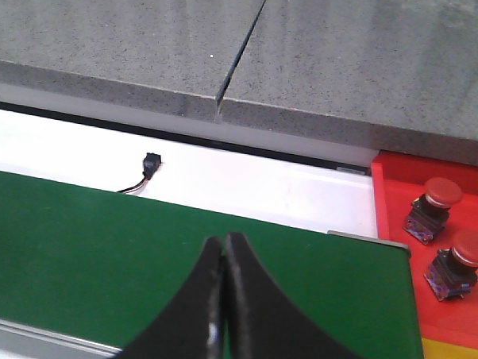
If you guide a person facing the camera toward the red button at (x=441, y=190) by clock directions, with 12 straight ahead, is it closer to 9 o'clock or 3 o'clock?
9 o'clock
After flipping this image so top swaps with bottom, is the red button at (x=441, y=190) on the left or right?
right
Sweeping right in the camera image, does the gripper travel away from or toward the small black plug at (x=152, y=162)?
away from
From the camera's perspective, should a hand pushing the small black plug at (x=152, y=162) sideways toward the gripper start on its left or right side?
left
